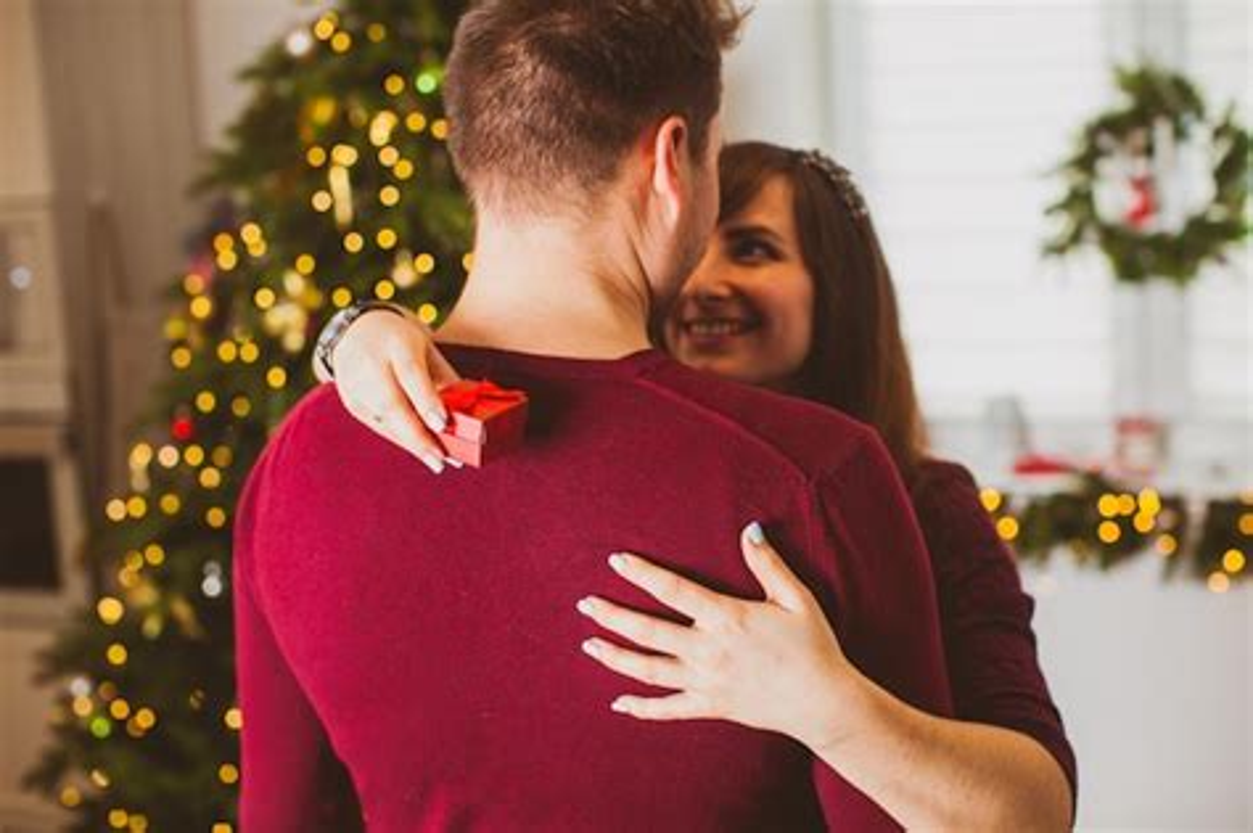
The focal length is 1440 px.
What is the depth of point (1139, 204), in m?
3.496
